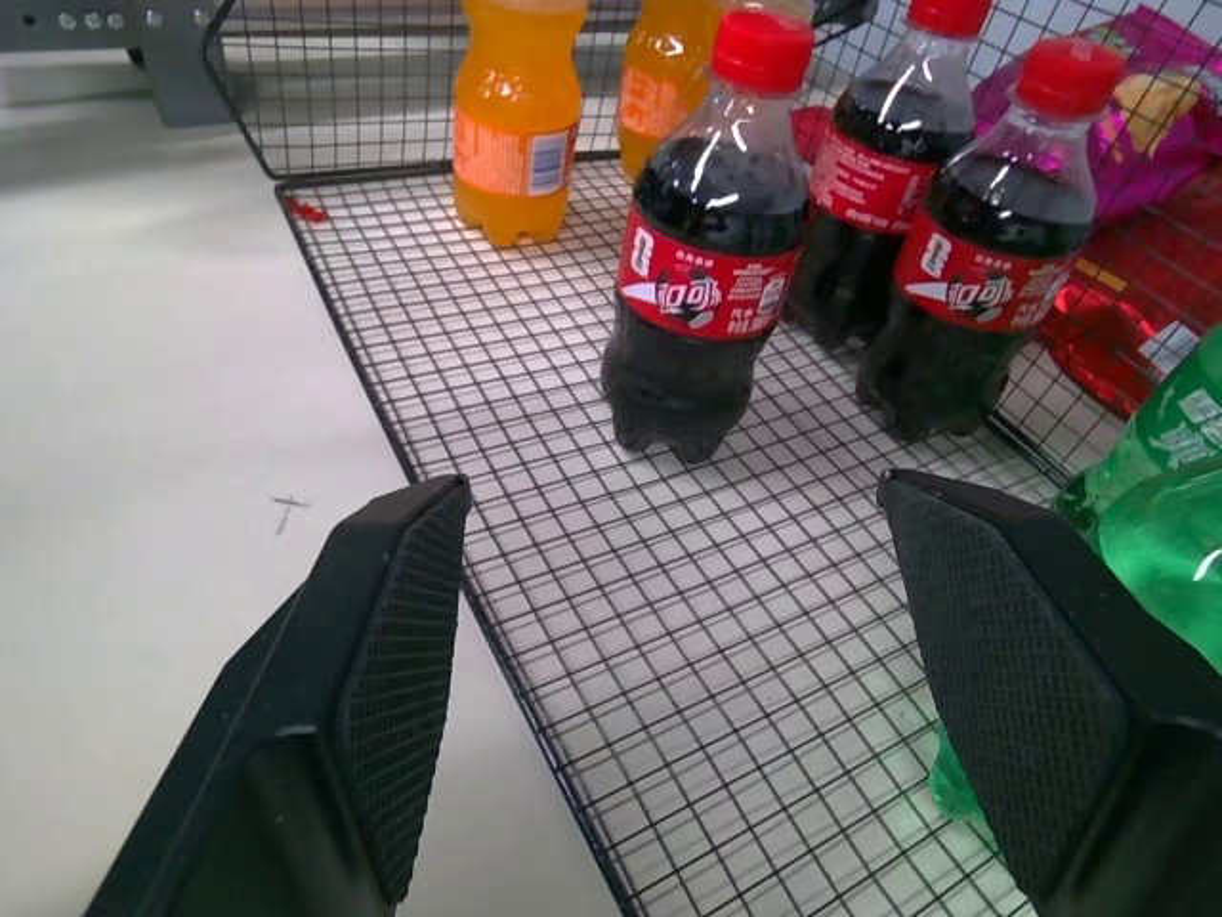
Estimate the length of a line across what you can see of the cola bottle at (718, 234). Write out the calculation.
Actual span: about 5.9 cm
Endpoints: (629, 214), (799, 253)
Apparent span = sqrt((799 - 629)^2 + (253 - 214)^2) = 174 px
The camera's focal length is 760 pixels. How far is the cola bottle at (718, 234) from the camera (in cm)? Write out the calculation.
Depth = focal length * actual span / apparent span = 760 * 5.9 / 174 = 25.8 cm
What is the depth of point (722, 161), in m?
0.237
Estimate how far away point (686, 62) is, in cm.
41.6
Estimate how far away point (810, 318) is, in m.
0.368
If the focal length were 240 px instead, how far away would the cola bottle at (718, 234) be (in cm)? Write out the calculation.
Depth = focal length * actual span / apparent span = 240 * 5.9 / 174 = 8.1 cm
